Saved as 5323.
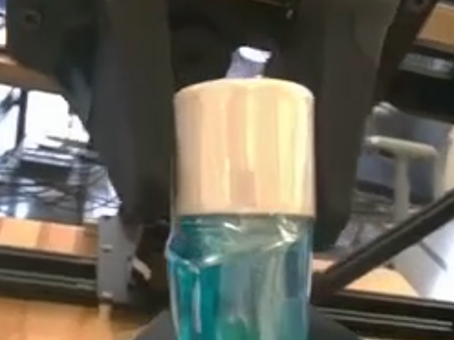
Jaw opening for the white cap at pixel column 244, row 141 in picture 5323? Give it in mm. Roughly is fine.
The real-world width of the white cap at pixel column 244, row 141 in picture 5323 is close to 20 millimeters.
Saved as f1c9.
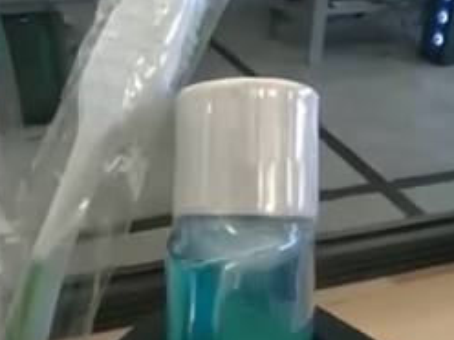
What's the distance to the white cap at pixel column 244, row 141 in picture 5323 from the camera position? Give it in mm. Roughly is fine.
Along the camera's viewing axis, the white cap at pixel column 244, row 141 in picture 5323 is 84 millimeters out.
